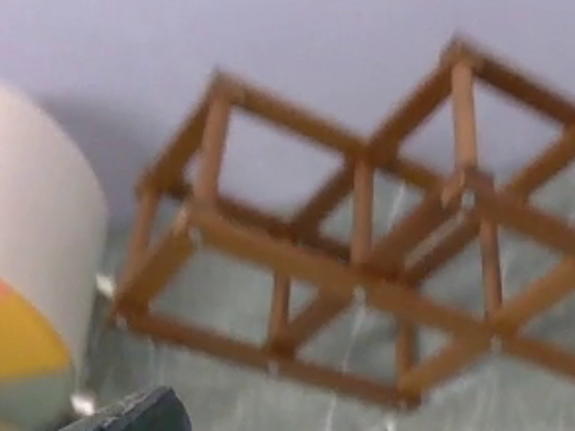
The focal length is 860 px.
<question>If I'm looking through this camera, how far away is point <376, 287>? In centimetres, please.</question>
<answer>Looks like 53 cm.</answer>
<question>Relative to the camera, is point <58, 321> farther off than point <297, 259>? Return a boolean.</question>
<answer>true</answer>
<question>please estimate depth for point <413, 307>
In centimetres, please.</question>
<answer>About 54 cm from the camera.</answer>
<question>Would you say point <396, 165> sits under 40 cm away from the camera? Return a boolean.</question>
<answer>false</answer>
